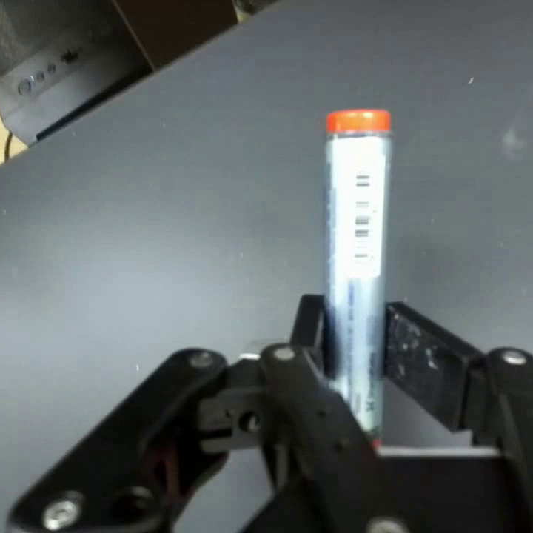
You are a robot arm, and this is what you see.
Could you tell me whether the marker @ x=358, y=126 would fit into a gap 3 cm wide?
yes
